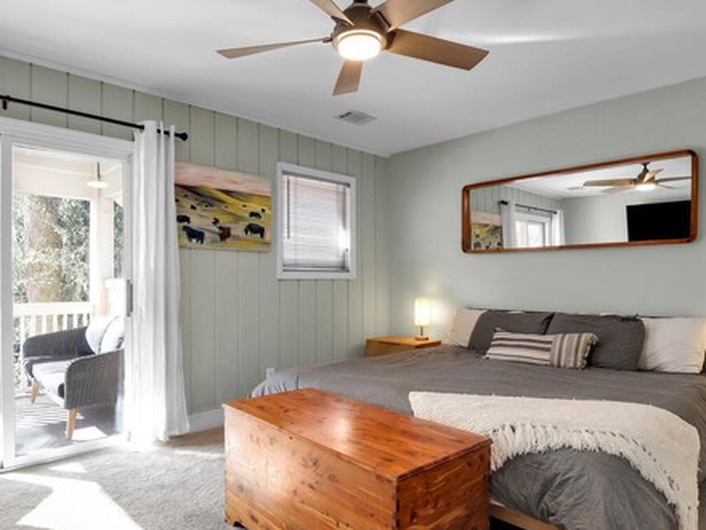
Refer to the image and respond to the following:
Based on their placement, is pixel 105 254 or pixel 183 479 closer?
pixel 183 479

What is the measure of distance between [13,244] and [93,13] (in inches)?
57.2

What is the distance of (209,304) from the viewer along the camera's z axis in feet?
12.3

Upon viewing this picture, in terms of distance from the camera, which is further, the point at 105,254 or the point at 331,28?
the point at 105,254

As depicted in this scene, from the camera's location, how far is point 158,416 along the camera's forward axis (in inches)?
129

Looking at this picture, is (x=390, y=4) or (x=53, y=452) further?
(x=53, y=452)

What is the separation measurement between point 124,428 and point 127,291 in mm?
971

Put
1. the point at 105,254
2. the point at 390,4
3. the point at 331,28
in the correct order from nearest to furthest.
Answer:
the point at 390,4
the point at 331,28
the point at 105,254

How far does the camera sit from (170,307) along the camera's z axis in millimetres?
3399

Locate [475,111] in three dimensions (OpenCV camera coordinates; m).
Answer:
(0.97, -1.22, 4.03)

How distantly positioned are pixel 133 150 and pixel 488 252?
10.0 ft

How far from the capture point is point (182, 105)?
12.1ft

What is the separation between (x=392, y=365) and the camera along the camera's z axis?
10.5 ft

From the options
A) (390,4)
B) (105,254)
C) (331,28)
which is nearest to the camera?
(390,4)

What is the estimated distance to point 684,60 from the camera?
10.5ft

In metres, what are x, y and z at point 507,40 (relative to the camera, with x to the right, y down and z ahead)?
(0.87, -1.26, 2.88)

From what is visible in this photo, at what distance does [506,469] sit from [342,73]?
199 cm

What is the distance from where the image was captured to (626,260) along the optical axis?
3747mm

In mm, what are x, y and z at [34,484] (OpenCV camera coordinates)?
(-1828, 1256, 2614)

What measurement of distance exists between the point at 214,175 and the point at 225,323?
1.18 meters

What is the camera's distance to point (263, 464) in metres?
2.01

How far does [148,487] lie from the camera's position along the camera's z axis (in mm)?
2604

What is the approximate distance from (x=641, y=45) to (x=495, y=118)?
131cm
